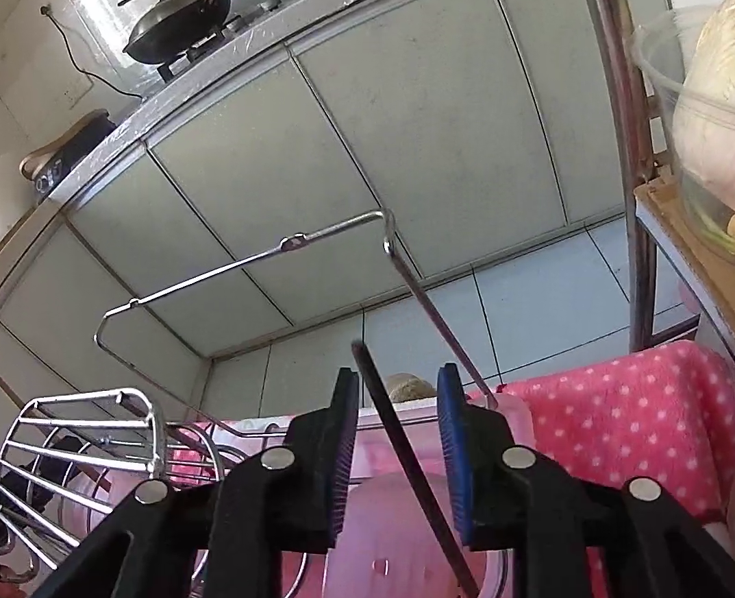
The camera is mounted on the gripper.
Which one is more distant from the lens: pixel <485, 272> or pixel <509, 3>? Pixel <485, 272> is further.
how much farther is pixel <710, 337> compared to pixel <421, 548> Around 0.16 m, I think.
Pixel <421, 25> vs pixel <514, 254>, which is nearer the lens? Pixel <421, 25>, it seems.
